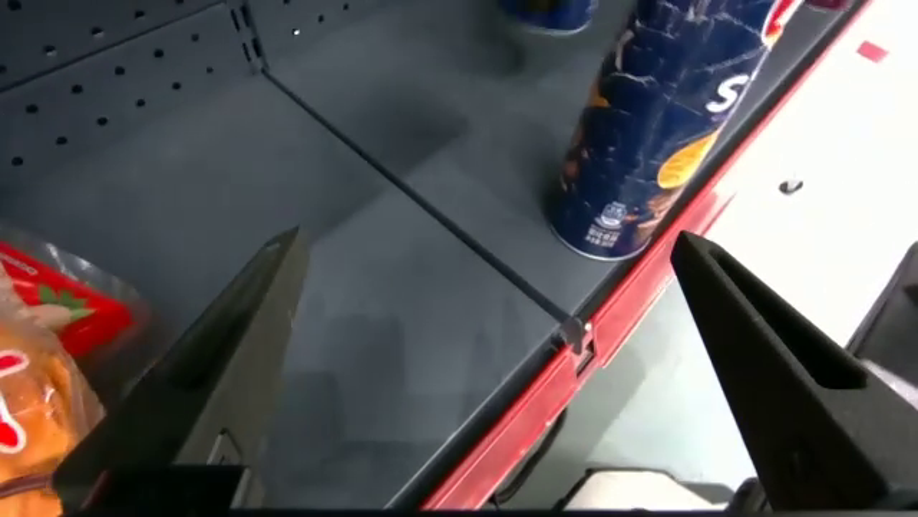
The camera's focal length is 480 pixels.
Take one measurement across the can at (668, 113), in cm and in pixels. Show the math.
True size ~ 6.0 cm
Edge pixels: (600, 71), (713, 141)
Size in the image = sqrt((713 - 600)**2 + (141 - 71)**2) = 133 px
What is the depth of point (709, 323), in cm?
11.2
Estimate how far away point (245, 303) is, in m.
0.095
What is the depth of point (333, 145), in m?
0.320
